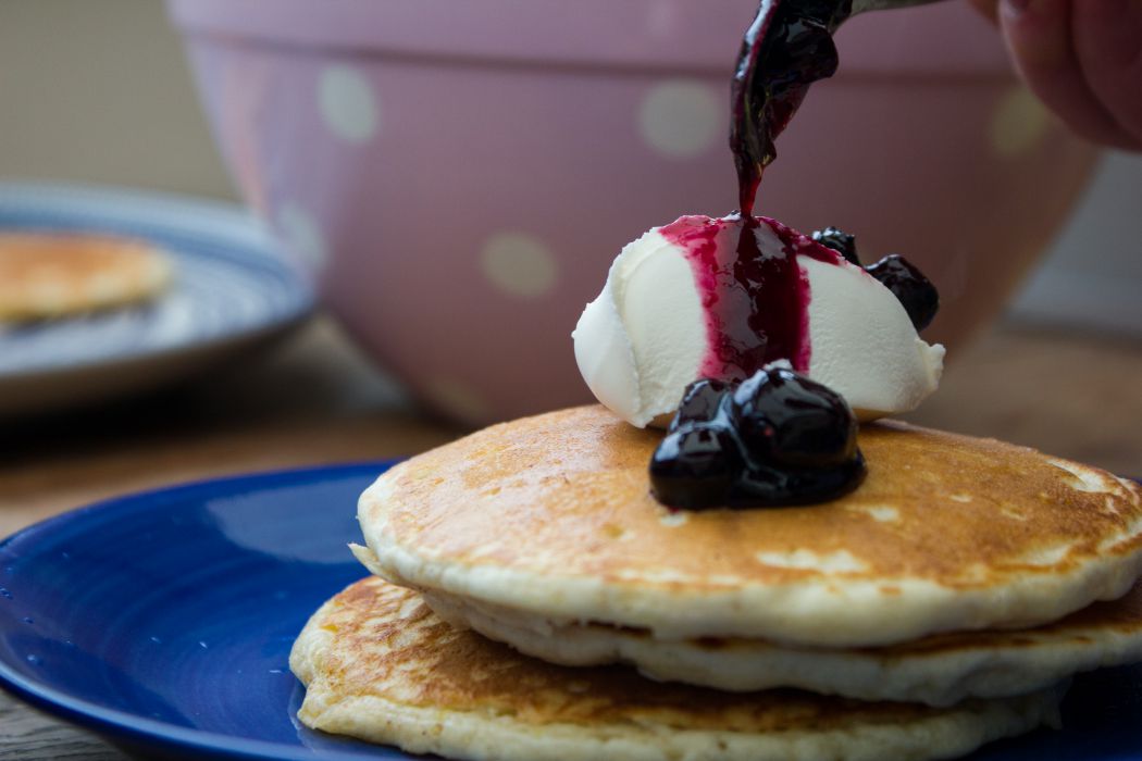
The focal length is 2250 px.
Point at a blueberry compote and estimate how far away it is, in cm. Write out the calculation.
Position in the image: (757, 445)
Opposite edges: (653, 457), (855, 432)
Size in pixels = √((855 - 653)² + (457 - 432)²) = 204 px
Real size ≈ 2.5 cm
Depth = focal length · real size / size in pixels = 2250 · 2.5 / 204 = 27.6 cm
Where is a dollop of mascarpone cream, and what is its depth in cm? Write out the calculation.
Position in the image: (674, 338)
Opposite edges: (578, 327), (941, 348)
Size in pixels = √((941 - 578)² + (348 - 327)²) = 364 px
Real size ≈ 4.9 cm
Depth = focal length · real size / size in pixels = 2250 · 4.9 / 364 = 30.3 cm
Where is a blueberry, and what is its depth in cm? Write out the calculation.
Position in the image: (793, 421)
Opposite edges: (733, 398), (855, 445)
Size in pixels = √((855 - 733)² + (445 - 398)²) = 131 px
Real size ≈ 1.6 cm
Depth = focal length · real size / size in pixels = 2250 · 1.6 / 131 = 27.5 cm
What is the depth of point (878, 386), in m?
0.306
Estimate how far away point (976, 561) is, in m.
0.271
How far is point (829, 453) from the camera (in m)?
0.277
